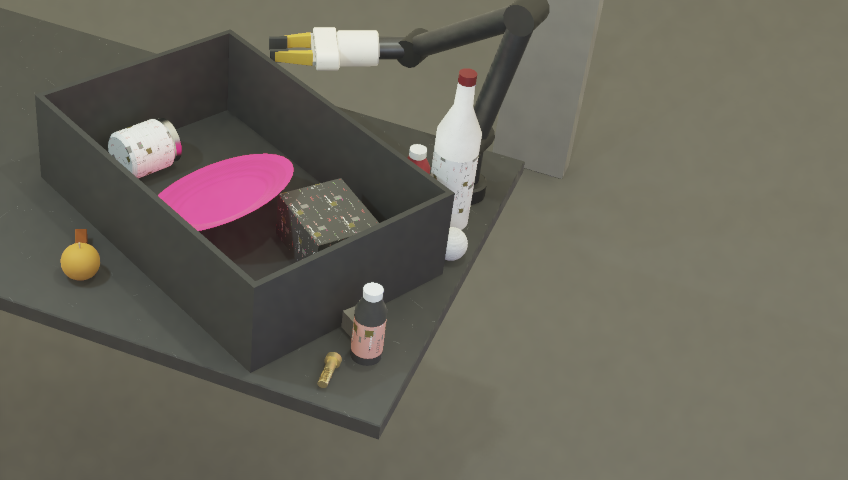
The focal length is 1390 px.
<question>Give me the range from the camera to the plate @ (228, 189). Use feet.</question>
<answer>7.8 feet</answer>
<question>Give me the range from the camera to the bolt @ (329, 368). Use feet.</question>
<answer>6.9 feet</answer>
<question>Give me the range from the camera to the box @ (320, 217). Use feet.</question>
<answer>7.5 feet</answer>
<question>Give me the range from the camera to point (362, 364). Use feet.</question>
<answer>7.0 feet</answer>
<question>Give me the range from the camera to point (791, 250). Use feet.</question>
<answer>12.2 feet</answer>
